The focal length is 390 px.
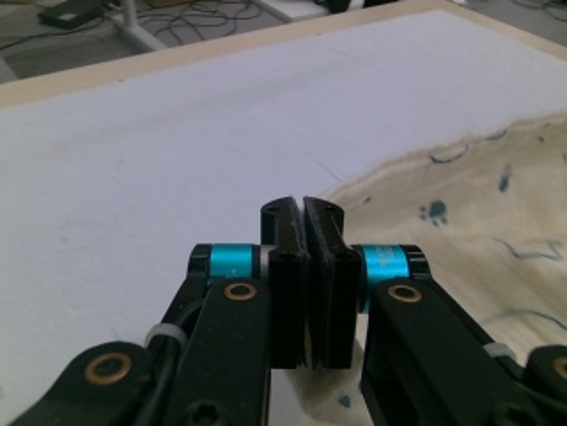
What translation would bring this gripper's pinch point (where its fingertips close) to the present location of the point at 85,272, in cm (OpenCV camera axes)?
(-9.4, 2.0, 5.7)

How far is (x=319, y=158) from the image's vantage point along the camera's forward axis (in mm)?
248

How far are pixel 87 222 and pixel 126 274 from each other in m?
0.040

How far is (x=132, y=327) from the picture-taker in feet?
0.514

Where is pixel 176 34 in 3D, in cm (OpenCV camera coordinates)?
(-52.1, -86.3, 182.9)

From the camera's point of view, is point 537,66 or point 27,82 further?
point 537,66

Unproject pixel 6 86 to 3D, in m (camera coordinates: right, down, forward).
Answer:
(-0.210, -0.096, 0.276)

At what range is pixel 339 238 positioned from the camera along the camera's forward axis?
0.289 feet

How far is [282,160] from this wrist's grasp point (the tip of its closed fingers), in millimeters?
134

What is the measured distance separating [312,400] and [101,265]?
113mm

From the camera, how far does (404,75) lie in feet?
1.119

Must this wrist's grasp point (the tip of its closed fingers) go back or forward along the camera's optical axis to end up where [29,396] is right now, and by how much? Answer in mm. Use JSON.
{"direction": "forward", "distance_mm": 20}

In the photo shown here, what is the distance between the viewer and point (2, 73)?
52.55 inches

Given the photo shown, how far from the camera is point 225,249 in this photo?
0.087 metres

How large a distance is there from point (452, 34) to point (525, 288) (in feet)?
1.121

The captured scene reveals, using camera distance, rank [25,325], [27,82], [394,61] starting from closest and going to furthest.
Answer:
[25,325]
[27,82]
[394,61]

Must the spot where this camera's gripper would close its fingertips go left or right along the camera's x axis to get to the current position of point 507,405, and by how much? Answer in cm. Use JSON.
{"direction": "right", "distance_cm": 2.5}

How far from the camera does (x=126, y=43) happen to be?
172.0 centimetres

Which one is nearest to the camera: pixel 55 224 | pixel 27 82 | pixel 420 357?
pixel 420 357

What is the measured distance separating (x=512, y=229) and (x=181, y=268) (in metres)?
0.166

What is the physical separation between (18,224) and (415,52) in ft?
1.184

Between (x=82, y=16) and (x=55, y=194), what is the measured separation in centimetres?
200.6

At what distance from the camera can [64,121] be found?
24.6 cm

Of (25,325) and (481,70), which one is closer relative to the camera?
(25,325)

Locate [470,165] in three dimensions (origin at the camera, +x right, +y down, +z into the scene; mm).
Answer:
(92, -23, 194)

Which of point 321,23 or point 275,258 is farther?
point 321,23

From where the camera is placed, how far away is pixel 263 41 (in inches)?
14.40
